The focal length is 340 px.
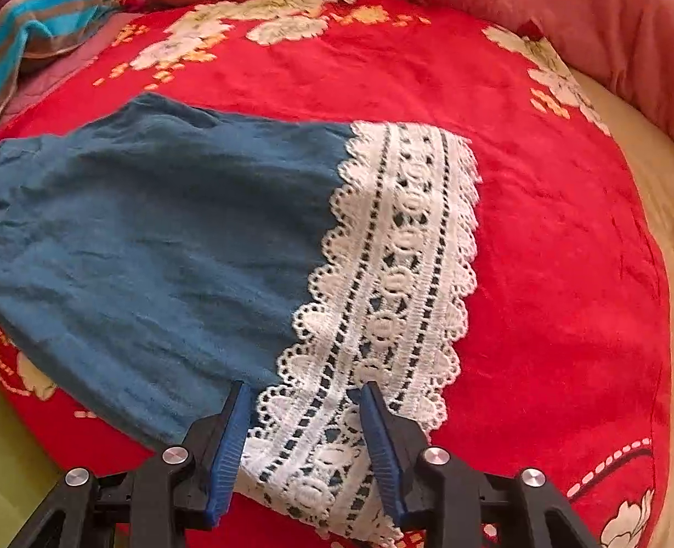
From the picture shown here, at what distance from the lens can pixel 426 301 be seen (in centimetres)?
13.1

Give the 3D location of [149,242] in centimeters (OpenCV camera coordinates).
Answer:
(-10.1, -1.9, 16.3)

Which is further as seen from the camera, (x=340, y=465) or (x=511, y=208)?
(x=511, y=208)

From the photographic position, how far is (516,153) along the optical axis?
0.659 feet

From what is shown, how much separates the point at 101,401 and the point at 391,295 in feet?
0.448

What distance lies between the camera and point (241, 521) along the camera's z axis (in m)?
0.100

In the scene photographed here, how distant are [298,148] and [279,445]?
0.139 meters

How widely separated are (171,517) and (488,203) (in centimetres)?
19.4

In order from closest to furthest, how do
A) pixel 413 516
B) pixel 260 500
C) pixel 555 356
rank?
1. pixel 413 516
2. pixel 260 500
3. pixel 555 356

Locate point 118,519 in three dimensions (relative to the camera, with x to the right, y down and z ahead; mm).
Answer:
(-51, 58, 51)

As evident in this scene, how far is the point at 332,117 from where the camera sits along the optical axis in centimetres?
23.5

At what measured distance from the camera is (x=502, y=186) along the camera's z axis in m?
0.183

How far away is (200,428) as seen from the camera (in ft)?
0.272

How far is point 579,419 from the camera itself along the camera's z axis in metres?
0.108

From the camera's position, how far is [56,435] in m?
0.120

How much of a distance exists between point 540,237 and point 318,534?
0.176 meters

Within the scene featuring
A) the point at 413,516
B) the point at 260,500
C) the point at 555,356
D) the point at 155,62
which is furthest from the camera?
the point at 155,62

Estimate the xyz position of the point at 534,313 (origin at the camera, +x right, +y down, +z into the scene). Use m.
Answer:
(0.091, 0.016, 0.135)

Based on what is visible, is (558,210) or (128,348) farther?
(558,210)

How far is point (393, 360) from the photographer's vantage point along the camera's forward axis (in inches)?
4.80

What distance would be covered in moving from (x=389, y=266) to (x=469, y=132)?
0.145 meters

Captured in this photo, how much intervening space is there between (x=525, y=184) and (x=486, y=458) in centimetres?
15.9

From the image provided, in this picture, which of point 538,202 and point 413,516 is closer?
point 413,516
